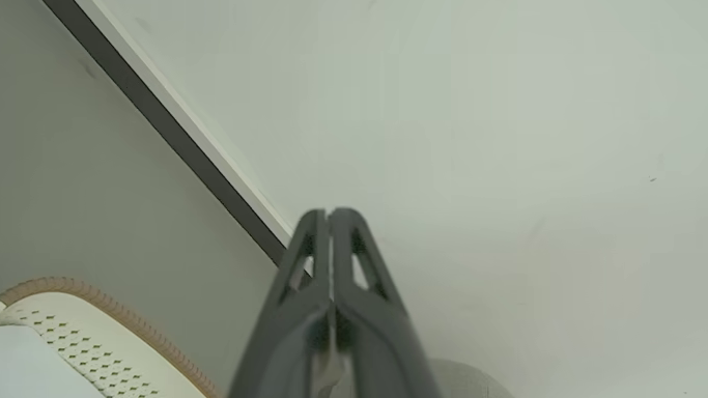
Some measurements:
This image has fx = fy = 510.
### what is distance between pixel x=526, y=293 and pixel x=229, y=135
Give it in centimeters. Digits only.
56.7

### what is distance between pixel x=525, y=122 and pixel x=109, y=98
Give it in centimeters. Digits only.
57.3

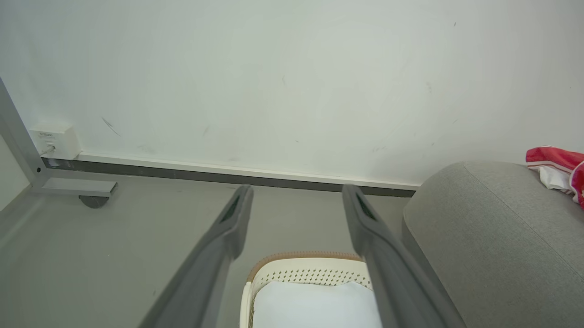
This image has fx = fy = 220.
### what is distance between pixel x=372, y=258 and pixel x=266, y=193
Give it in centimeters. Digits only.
73.0

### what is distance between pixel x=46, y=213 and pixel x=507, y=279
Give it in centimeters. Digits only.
106.1

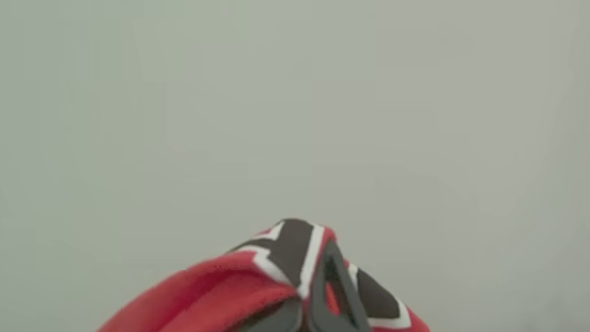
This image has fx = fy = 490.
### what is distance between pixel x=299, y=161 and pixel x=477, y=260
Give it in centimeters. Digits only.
32.7

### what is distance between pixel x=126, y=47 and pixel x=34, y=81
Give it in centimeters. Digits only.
8.3

